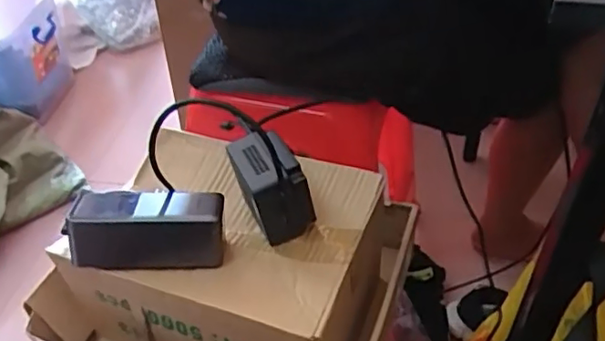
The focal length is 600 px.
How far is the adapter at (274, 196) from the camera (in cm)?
53.3
